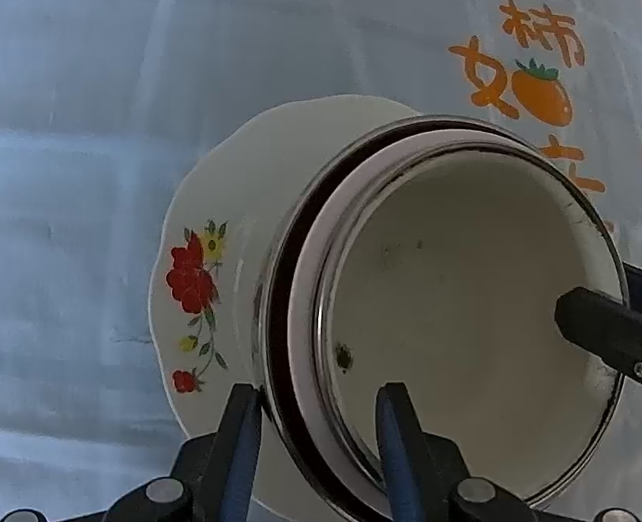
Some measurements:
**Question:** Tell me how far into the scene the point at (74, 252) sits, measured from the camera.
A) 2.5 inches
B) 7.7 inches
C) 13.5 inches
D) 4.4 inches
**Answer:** B

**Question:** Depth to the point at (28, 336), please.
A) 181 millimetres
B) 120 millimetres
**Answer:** A

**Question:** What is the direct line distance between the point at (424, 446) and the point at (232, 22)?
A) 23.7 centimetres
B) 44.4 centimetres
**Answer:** A

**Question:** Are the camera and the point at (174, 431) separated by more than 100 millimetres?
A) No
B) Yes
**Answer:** B

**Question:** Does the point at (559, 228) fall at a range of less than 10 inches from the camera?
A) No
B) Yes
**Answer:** B

